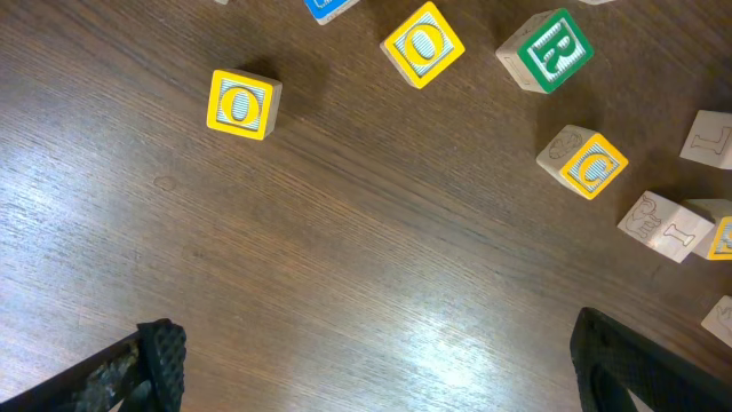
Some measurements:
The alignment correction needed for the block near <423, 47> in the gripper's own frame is 29 millimeters right and 62 millimeters up.
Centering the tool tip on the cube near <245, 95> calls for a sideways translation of 61 millimeters left.
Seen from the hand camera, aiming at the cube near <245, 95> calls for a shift up.
